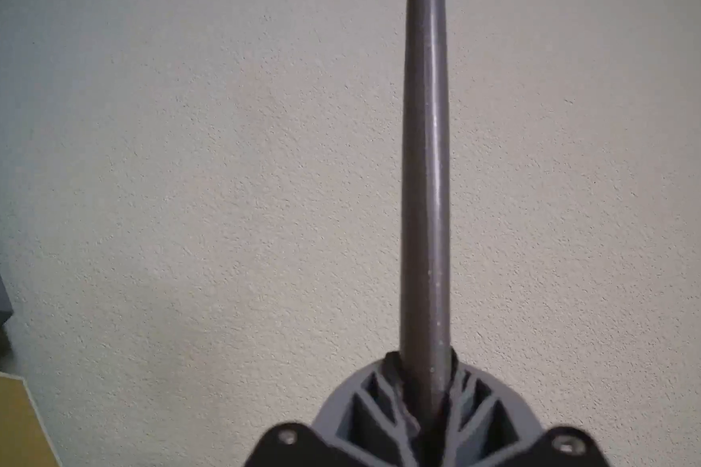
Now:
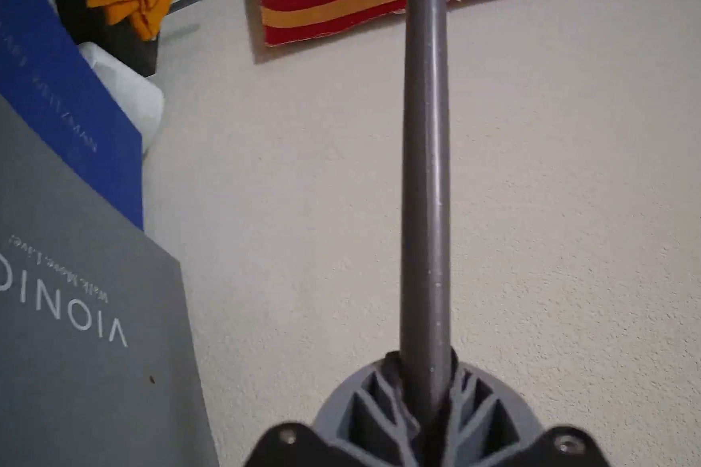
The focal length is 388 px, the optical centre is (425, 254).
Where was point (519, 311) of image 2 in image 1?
[273, 127]
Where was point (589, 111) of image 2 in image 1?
out of view
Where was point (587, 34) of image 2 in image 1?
out of view
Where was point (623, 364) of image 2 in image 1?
[372, 160]
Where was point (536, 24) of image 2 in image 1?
out of view
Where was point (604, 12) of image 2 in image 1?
out of view
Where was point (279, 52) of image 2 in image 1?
out of view
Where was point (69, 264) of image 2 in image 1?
out of view
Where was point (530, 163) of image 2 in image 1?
out of view
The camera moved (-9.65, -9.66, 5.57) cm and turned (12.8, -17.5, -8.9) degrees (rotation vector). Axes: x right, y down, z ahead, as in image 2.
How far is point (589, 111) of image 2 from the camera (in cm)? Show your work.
Same point in image 1: out of view, so can't triangulate
Depth by eye ≈ 43.8 cm
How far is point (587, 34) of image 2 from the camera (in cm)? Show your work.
Same point in image 1: out of view, so can't triangulate
Depth by eye ≈ 49.8 cm
